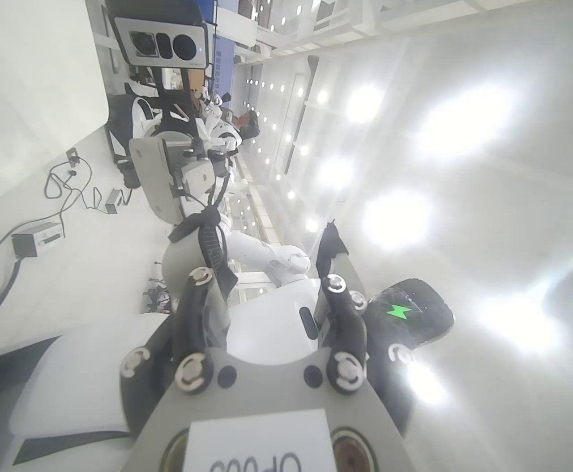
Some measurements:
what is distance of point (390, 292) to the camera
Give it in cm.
58 cm from the camera.
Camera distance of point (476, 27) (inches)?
It's roughly 111 in from the lens.
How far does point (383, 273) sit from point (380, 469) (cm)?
My estimate is 447 cm.
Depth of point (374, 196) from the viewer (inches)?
161 in.
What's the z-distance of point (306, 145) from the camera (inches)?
About 233 in from the camera.
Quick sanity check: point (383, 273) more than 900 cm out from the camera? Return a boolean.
false
